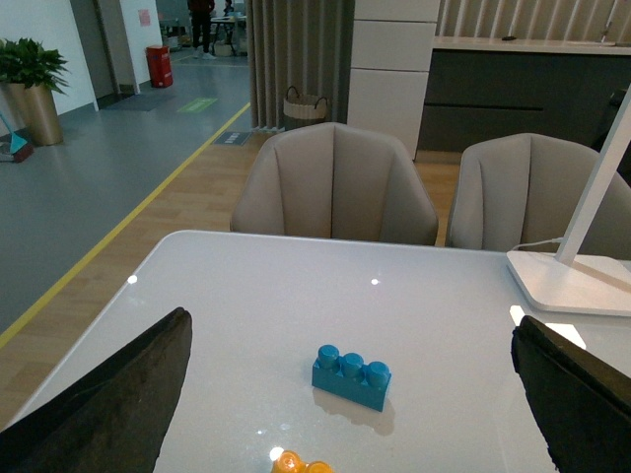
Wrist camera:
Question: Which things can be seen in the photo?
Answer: The photo shows a blue toy brick, part of an orange toy brick, a table, two padded chairs, a white stand, curtains, cabinets, a potted plant and a woven basket.

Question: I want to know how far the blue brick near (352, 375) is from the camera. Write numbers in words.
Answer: forty-six centimetres

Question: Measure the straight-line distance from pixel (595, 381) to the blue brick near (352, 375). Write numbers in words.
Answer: forty-one centimetres

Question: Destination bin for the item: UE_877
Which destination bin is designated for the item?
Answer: UE_877

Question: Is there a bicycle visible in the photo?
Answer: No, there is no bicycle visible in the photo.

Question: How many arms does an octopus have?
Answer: Eight arms

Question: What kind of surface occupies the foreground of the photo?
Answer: A glossy white tabletop

